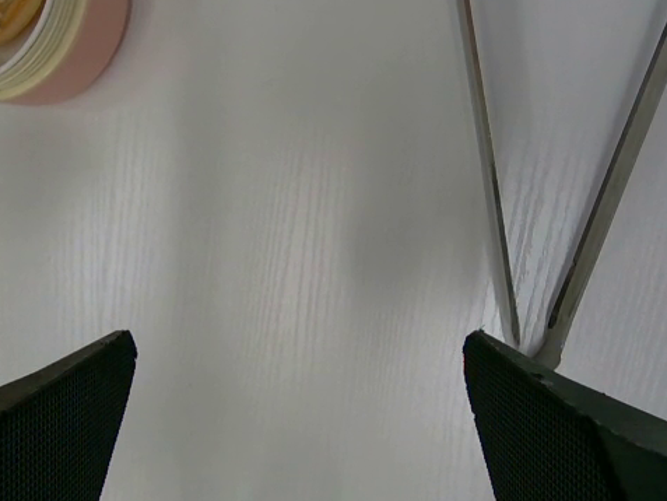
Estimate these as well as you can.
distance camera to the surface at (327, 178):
26.9cm.
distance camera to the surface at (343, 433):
28.6cm.
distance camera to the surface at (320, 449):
29.0cm.
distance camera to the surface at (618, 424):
8.8cm.
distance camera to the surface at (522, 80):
24.7cm.
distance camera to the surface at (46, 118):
29.2cm.
